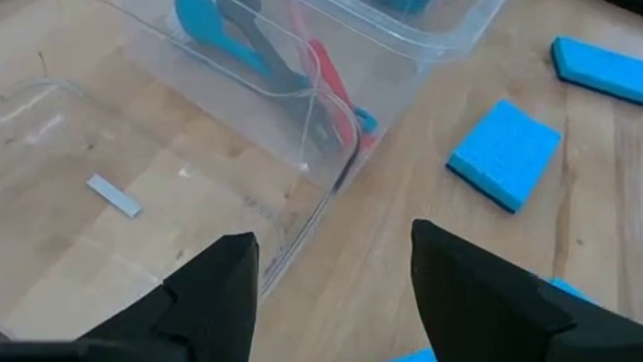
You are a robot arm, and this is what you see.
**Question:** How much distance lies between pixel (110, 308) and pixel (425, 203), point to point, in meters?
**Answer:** Approx. 0.220 meters

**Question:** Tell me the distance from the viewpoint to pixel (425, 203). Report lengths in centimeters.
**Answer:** Approx. 34.6 centimeters

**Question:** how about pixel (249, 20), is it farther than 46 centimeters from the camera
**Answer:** No

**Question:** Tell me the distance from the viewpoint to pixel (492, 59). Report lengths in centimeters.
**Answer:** Approx. 48.6 centimeters

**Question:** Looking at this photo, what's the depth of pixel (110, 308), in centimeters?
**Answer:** Approx. 24.3 centimeters

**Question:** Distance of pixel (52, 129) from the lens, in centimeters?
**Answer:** Approx. 29.9 centimeters

